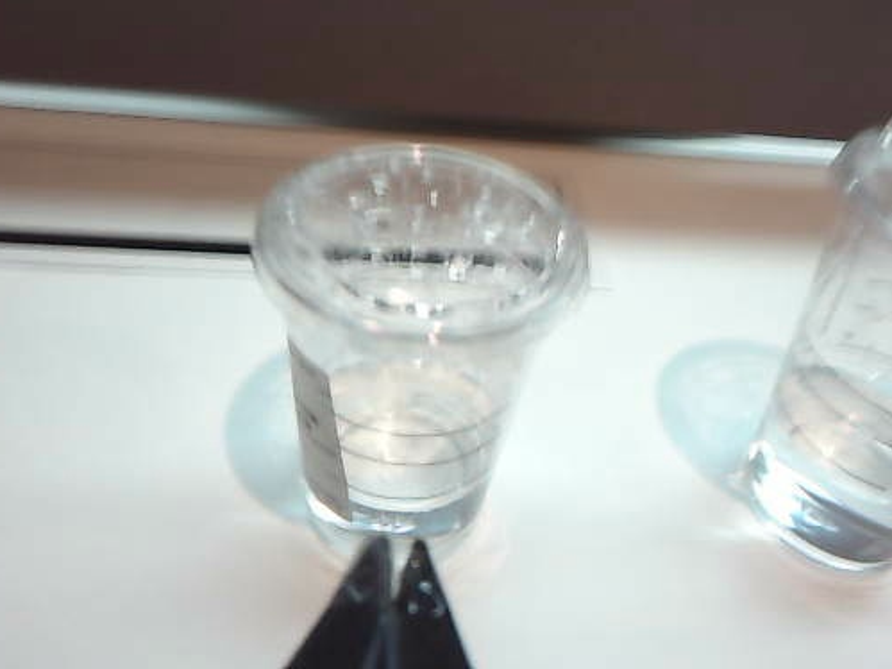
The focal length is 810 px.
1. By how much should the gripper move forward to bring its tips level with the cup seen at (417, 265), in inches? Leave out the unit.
5.6
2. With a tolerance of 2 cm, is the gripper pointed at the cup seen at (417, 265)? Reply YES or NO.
NO
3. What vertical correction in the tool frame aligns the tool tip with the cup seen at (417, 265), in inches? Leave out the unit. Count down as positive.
1.7
